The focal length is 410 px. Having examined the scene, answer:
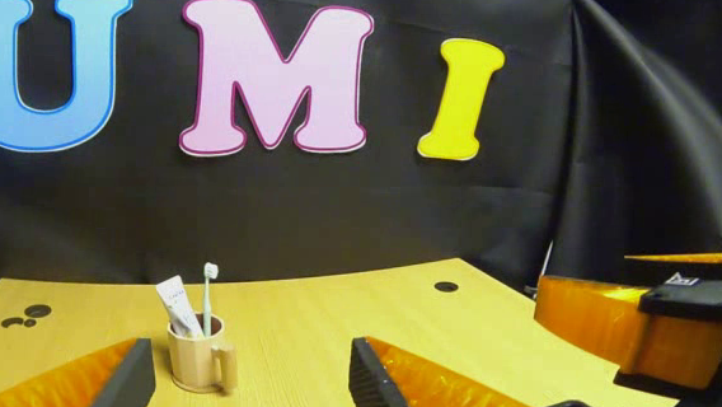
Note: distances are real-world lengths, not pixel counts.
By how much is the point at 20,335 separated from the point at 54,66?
0.533 metres

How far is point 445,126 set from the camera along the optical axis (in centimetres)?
86.6

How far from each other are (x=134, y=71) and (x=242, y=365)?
1.885ft

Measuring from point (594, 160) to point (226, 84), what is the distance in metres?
0.837

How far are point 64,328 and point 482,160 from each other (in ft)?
3.111

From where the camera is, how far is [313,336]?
659mm

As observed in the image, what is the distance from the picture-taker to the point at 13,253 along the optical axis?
572mm

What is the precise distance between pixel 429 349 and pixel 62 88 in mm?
794

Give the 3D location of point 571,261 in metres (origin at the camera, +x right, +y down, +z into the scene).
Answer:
(0.489, 0.156, 0.840)

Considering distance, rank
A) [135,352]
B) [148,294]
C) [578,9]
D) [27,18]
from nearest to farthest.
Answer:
[135,352] < [27,18] < [148,294] < [578,9]

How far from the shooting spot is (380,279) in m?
0.918

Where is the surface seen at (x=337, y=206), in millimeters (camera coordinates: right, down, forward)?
(-47, 8, 825)

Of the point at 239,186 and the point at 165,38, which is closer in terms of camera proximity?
the point at 165,38

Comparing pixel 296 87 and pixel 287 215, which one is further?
pixel 287 215

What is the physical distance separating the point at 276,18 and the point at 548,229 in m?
0.944

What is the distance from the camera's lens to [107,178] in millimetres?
610

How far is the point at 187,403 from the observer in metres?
0.446

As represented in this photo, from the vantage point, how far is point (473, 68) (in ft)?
2.790

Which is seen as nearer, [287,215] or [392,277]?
[287,215]

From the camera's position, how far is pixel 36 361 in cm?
42.2

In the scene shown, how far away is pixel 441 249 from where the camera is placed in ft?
3.200

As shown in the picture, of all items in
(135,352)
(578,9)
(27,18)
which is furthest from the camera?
(578,9)

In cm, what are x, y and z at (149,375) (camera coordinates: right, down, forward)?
(-7.5, 7.8, 12.8)
